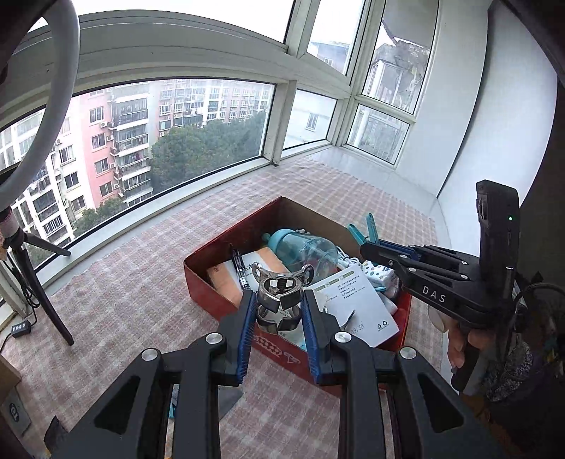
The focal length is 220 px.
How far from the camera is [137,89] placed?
274mm

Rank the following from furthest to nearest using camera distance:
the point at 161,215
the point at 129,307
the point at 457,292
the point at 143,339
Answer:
1. the point at 161,215
2. the point at 129,307
3. the point at 143,339
4. the point at 457,292

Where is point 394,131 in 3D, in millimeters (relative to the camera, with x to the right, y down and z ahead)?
(730, -685, 1105)

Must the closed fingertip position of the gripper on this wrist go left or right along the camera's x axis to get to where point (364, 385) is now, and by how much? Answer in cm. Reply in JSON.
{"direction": "right", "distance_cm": 2.7}

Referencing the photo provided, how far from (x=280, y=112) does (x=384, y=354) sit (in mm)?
769

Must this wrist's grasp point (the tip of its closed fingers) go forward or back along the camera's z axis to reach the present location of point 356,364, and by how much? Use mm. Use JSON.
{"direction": "back", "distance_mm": 67}

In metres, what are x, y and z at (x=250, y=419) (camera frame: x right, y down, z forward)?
(-0.036, 0.224, 0.201)

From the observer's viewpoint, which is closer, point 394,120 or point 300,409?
point 300,409

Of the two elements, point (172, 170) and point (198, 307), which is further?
point (172, 170)

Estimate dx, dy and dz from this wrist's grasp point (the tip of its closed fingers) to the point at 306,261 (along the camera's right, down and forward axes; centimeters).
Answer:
(3.9, -0.3, 17.5)

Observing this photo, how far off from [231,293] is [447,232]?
92.9cm

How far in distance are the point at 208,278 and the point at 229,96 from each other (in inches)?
19.30

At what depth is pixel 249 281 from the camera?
29.1 cm

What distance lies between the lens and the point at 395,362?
0.061 meters

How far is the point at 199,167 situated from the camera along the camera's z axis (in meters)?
0.559

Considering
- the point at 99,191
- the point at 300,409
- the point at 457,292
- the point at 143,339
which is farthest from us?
the point at 99,191

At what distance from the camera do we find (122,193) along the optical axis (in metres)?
0.380

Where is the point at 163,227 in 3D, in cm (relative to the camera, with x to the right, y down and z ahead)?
(-25.5, -2.7, 42.8)

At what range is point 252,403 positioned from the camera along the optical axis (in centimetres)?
21.8

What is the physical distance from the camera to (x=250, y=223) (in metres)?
0.369

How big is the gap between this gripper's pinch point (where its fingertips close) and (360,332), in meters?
0.179

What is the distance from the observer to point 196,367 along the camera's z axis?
2.37 inches

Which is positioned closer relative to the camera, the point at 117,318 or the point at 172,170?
the point at 117,318

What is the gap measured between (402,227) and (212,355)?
73.4 cm

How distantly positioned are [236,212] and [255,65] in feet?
1.284

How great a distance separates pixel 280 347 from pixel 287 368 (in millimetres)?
62

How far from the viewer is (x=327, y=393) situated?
9.54 inches
